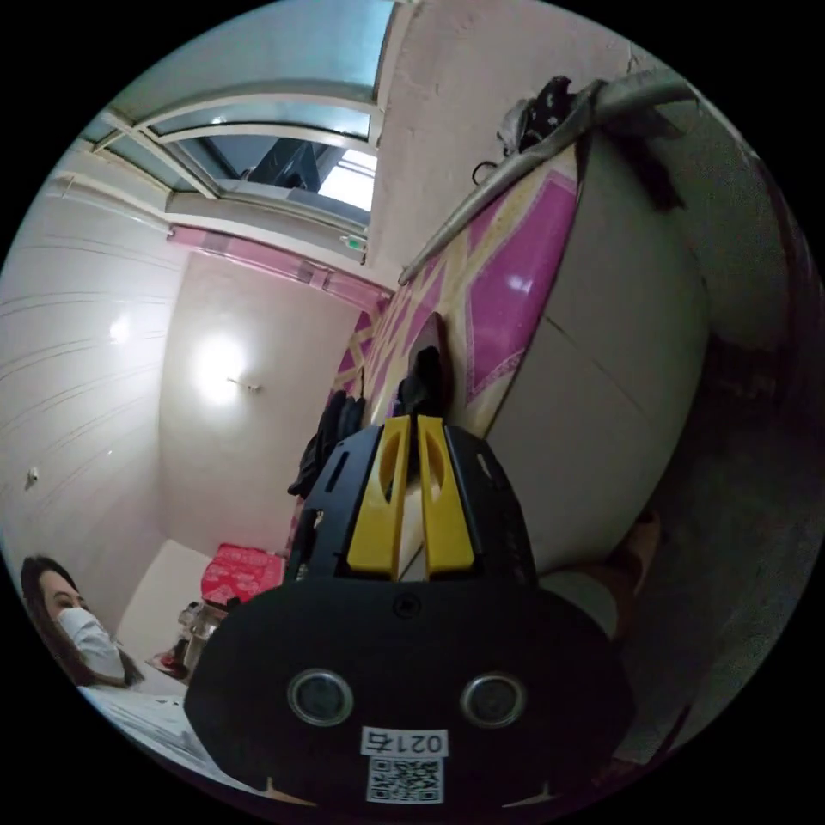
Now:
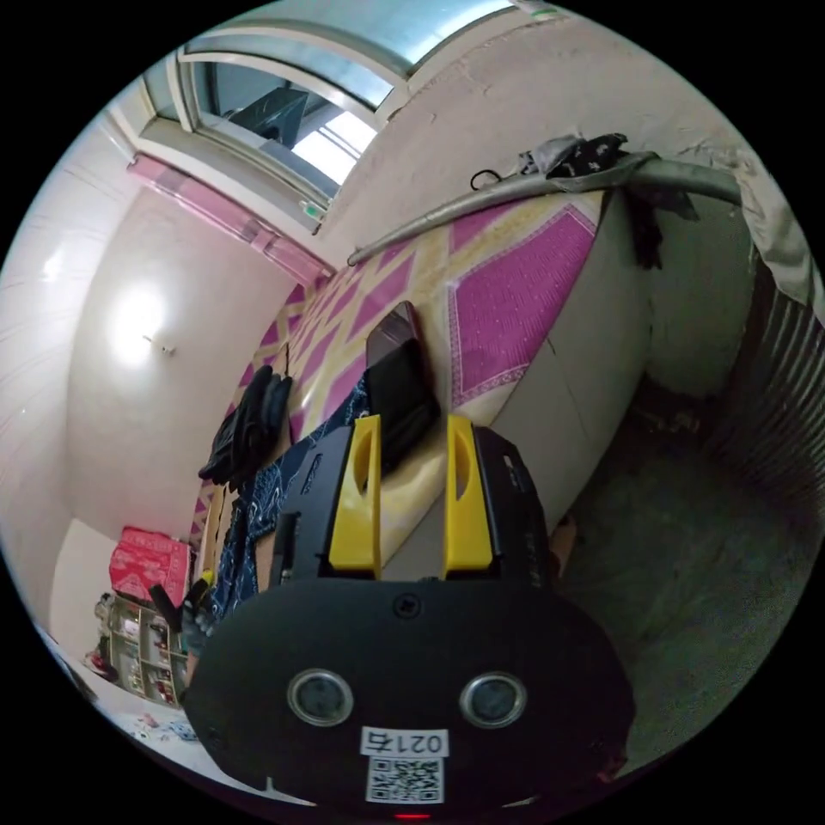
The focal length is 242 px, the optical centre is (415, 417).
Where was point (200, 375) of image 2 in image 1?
[286, 407]
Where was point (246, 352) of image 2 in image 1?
[326, 381]
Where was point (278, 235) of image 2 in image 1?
[331, 270]
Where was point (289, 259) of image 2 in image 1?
[348, 291]
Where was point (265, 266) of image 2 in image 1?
[328, 301]
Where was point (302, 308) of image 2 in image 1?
[371, 333]
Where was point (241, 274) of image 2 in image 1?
[307, 312]
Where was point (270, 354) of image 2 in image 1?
[348, 379]
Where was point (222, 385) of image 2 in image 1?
[307, 413]
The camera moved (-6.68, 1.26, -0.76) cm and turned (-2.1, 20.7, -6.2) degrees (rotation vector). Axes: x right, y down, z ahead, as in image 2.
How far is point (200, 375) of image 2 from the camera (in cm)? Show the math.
Same point in image 1: (286, 407)
Lens distortion: too large to triangulate
Depth by eye ≈ 170.6 cm
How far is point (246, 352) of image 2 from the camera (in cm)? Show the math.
Same point in image 1: (326, 381)
Lens distortion: too large to triangulate
Depth by eye ≈ 185.0 cm
